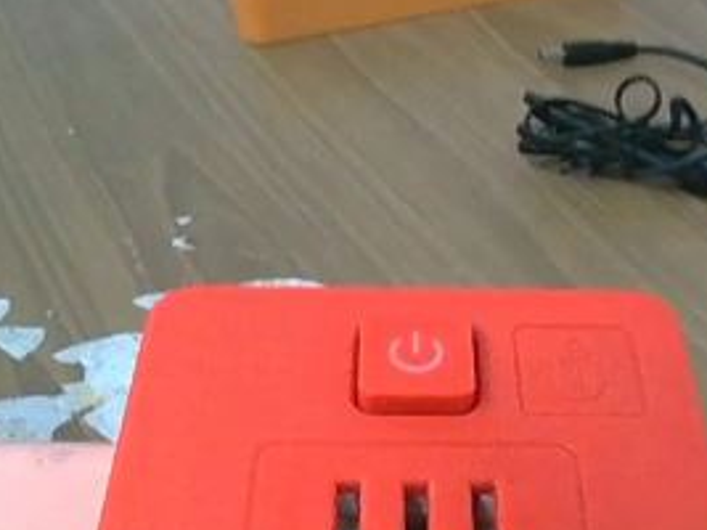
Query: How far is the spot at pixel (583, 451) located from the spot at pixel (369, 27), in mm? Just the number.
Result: 333
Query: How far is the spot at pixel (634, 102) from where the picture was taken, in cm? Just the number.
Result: 35
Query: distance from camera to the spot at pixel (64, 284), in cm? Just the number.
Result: 30
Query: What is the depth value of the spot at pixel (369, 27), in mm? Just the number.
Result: 412
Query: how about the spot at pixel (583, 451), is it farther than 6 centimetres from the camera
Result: yes
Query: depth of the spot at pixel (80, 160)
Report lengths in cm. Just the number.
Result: 35
